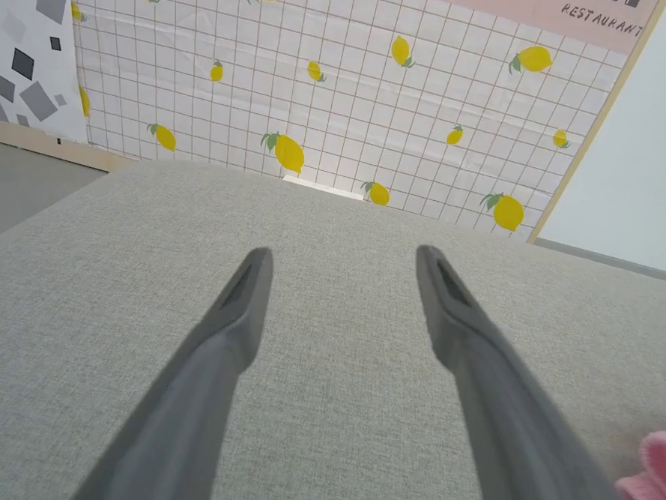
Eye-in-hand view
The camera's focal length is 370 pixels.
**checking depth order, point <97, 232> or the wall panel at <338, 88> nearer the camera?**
point <97, 232>

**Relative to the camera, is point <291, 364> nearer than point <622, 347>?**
Yep

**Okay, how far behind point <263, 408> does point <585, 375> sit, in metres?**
0.067

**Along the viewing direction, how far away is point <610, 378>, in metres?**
0.279

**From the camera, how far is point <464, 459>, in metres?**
0.208

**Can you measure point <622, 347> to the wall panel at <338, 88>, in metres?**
0.741

